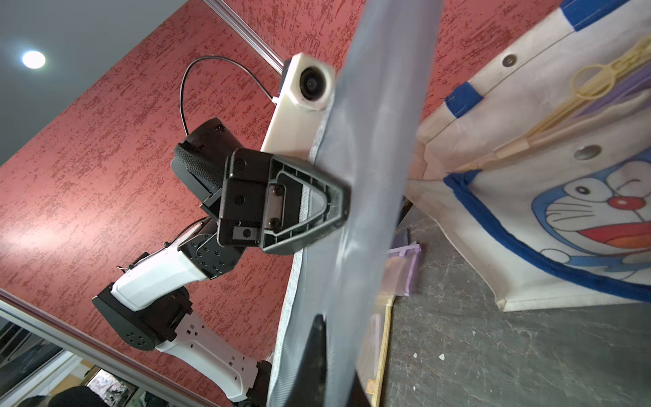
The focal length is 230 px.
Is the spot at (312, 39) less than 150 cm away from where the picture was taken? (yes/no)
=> Yes.
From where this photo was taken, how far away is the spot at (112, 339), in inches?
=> 27.0
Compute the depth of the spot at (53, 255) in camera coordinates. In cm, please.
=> 65.1
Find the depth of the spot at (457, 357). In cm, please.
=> 33.5
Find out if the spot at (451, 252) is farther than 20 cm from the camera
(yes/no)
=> Yes.
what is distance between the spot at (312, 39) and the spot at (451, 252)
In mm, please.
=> 659
